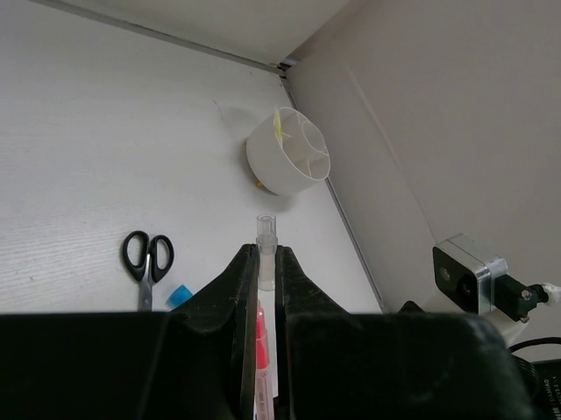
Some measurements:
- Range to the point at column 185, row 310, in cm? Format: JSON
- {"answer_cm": 7.9}
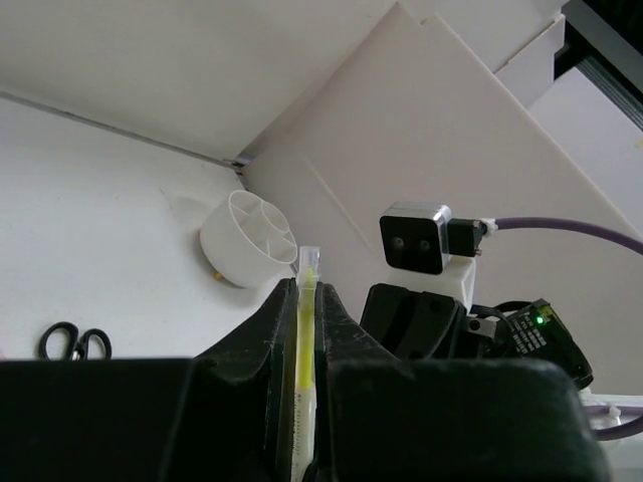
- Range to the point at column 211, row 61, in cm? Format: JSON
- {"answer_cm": 65.5}
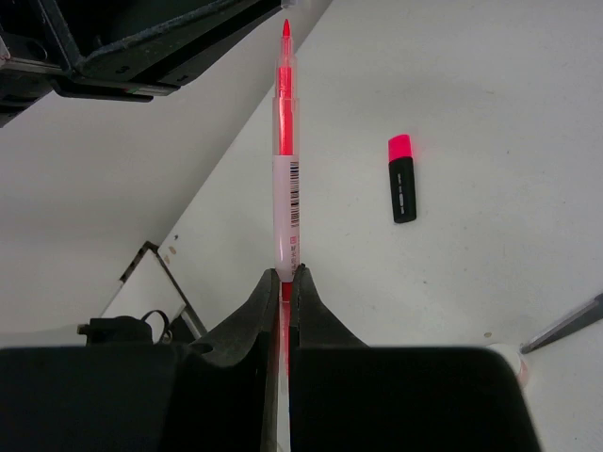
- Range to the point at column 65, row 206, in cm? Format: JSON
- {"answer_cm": 60.2}
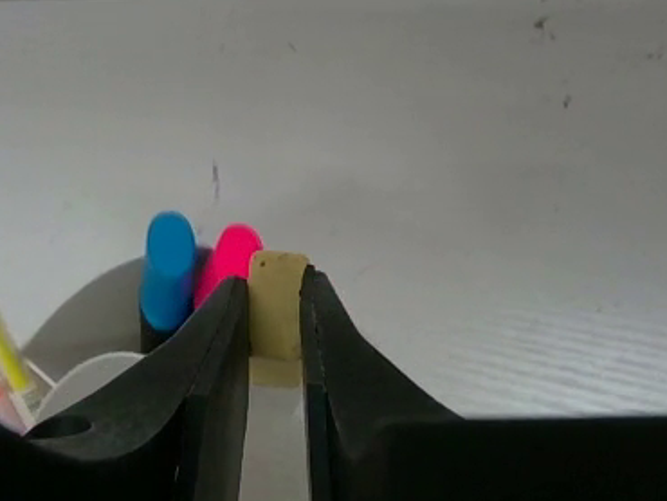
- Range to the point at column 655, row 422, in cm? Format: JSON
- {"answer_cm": 3.5}
